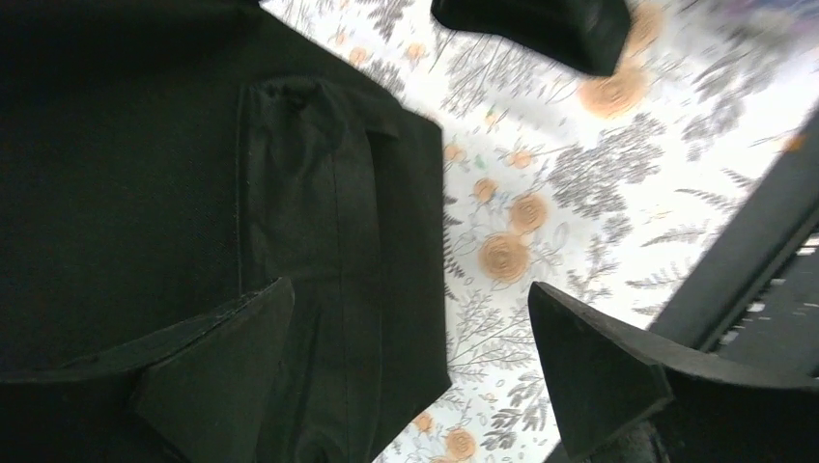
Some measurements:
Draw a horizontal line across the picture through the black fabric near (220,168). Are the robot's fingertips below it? Yes.
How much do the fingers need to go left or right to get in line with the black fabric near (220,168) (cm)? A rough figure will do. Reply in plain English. 9 centimeters left to line up with the black fabric near (220,168).
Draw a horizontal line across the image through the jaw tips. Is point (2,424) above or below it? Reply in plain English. In the image, point (2,424) is below the jaw tips.
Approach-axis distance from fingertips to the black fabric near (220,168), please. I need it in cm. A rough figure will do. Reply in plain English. 7 centimeters in the pointing direction.
